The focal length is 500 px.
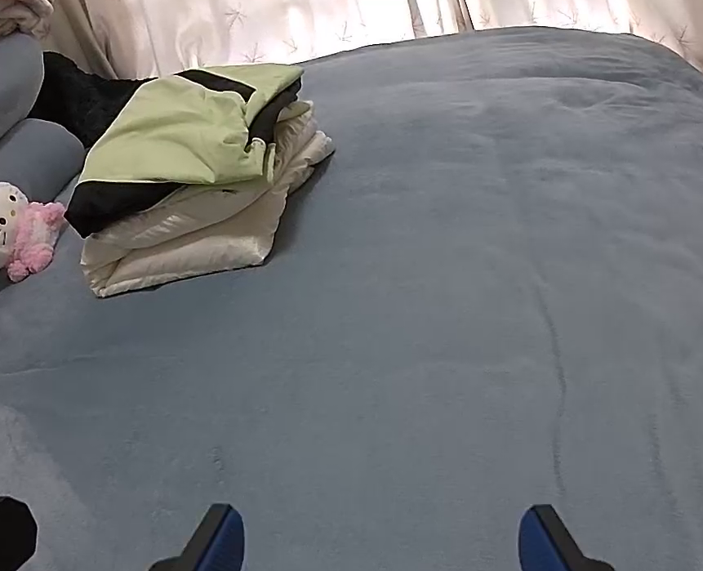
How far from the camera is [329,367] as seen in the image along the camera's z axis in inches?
16.02

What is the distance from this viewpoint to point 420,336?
411 millimetres

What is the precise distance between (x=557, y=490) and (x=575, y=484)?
0.013 meters

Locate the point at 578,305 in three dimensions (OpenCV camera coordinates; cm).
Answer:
(19.2, 1.2, 39.3)

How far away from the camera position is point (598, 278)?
412mm

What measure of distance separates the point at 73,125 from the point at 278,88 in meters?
0.792

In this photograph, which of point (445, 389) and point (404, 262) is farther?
point (404, 262)

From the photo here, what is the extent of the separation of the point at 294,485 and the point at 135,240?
357 millimetres

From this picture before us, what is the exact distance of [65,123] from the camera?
3.525ft

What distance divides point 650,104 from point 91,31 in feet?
4.597

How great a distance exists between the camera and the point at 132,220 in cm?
52.6

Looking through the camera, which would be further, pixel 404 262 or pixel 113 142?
pixel 113 142

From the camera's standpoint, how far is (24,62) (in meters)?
0.846

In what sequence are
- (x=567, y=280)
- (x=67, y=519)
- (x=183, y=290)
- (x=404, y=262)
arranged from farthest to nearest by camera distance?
(x=183, y=290) > (x=404, y=262) > (x=567, y=280) > (x=67, y=519)

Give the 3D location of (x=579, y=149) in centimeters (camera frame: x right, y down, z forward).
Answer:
(29.1, -18.9, 59.1)

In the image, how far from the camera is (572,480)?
278mm

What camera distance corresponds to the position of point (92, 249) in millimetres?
549

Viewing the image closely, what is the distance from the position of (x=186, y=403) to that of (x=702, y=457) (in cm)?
41.1

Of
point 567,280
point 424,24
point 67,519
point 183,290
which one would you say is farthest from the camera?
point 424,24

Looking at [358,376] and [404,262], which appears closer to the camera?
[358,376]

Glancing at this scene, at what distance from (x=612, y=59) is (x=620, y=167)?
47.9 centimetres

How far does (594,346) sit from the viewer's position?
35.6 cm

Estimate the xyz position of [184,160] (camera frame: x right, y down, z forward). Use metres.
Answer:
(-0.180, -0.141, 0.512)
